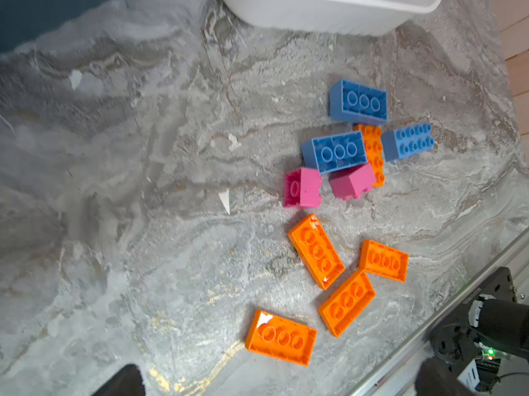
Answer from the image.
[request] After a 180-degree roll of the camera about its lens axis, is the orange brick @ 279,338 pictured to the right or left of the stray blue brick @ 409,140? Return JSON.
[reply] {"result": "right"}
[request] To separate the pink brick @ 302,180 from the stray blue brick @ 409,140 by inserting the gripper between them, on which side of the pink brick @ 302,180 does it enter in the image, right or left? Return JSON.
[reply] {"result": "right"}
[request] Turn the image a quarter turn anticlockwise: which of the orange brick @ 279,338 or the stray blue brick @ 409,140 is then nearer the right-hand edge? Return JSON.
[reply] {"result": "the orange brick"}
